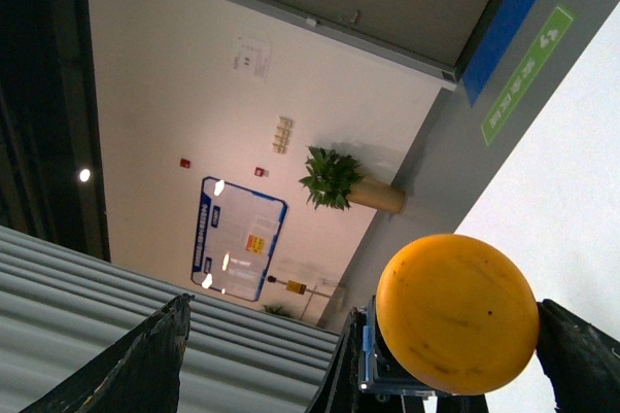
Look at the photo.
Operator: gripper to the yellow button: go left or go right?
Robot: Right
